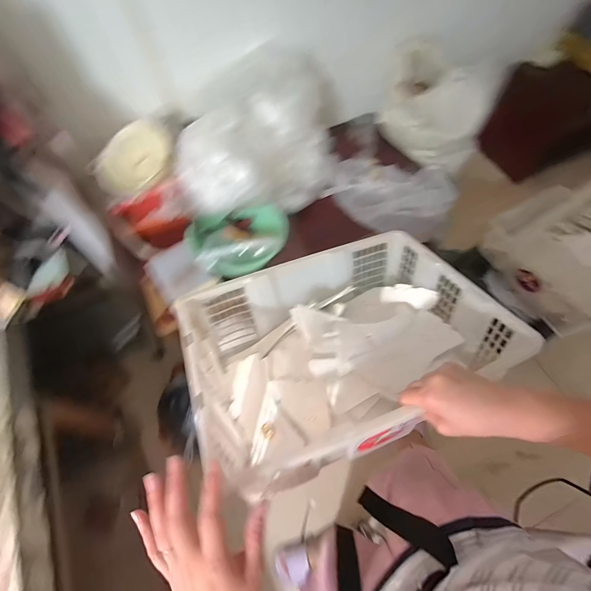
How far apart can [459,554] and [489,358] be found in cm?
28.6

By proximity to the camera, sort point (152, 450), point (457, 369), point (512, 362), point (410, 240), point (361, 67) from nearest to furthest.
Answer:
point (457, 369) → point (512, 362) → point (410, 240) → point (361, 67) → point (152, 450)

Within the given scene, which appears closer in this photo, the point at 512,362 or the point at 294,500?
the point at 512,362

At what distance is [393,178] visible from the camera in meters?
1.283

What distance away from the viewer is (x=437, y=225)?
1215 mm

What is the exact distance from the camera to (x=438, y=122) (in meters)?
1.259

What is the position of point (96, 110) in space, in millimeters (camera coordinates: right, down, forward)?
(-578, -541, 935)

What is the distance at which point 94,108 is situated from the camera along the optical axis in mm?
930

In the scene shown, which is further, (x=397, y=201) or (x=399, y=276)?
(x=397, y=201)

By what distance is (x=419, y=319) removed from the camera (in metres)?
0.599

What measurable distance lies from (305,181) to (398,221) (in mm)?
395

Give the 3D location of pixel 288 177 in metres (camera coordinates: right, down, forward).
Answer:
(-0.024, -0.414, 1.116)

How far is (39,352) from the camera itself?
102.3cm

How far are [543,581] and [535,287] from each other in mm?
1048

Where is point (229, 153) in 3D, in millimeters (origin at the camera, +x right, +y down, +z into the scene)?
(-187, -406, 914)

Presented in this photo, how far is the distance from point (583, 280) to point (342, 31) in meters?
1.167

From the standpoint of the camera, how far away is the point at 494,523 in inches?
16.20

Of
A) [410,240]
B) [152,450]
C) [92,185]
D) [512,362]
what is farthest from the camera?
[152,450]

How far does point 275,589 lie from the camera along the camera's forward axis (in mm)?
1126

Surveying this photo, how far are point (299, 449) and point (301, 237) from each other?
2.708 ft

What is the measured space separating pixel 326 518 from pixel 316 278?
109.0cm

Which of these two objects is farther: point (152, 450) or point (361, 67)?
point (152, 450)

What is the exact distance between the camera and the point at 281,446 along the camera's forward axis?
51.6cm
